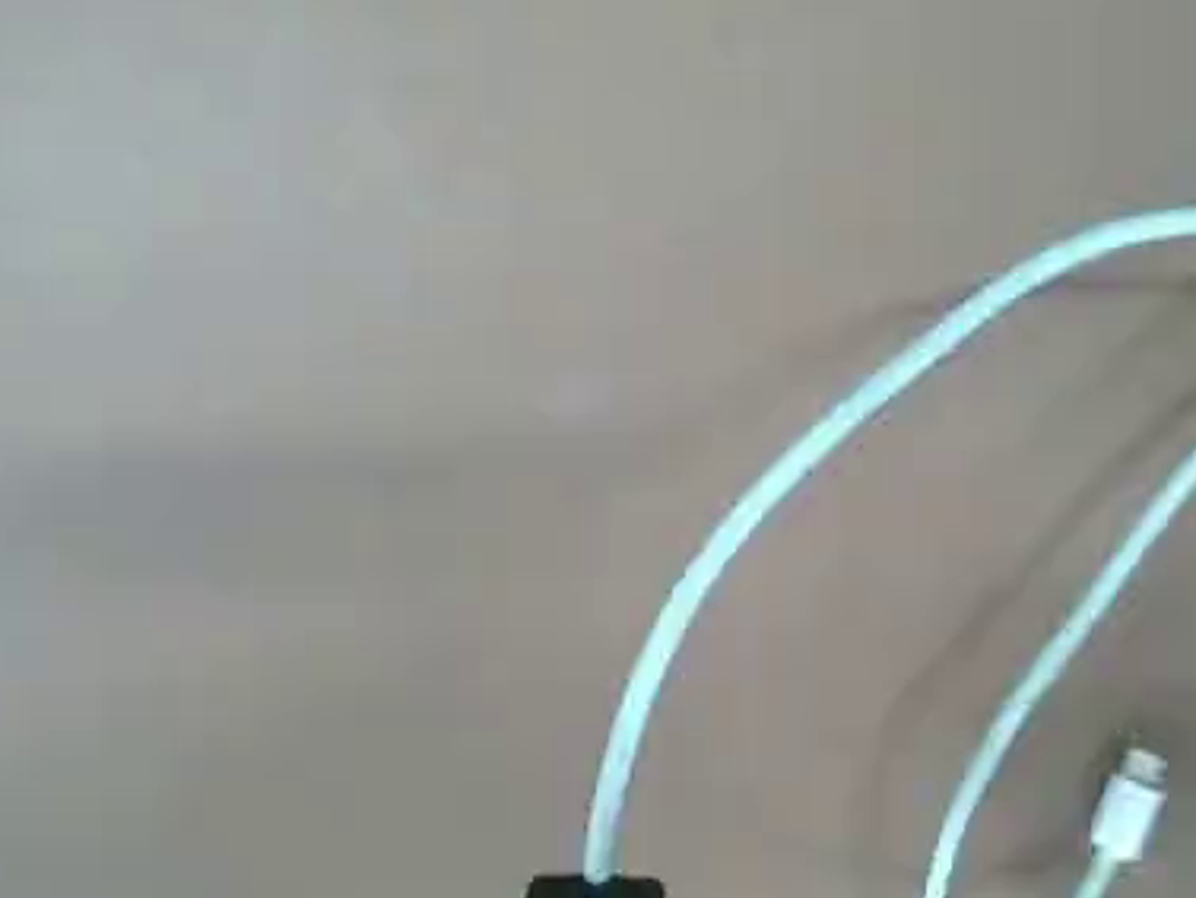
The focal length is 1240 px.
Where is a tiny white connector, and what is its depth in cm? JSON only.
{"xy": [1127, 810], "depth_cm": 25.5}
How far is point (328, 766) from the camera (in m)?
0.29
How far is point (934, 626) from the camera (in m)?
0.26
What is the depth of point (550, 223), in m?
0.25
